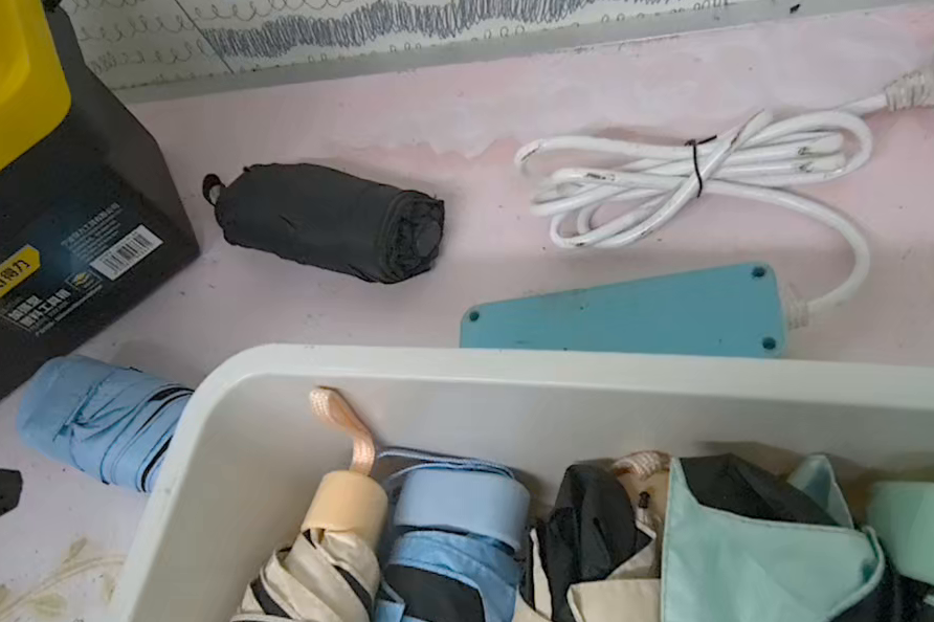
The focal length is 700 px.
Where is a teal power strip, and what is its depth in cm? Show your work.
Pixel: (688, 313)
Endpoints: (494, 301), (782, 311)
Size in the image = √((782 - 494)² + (311 - 301)²) = 288 px
Actual size ≈ 14.3 cm
Depth = focal length × actual size / size in the image = 700 × 14.3 / 288 = 34.8 cm
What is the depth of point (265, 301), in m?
0.47
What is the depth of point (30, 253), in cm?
42.9
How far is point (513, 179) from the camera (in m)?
0.45
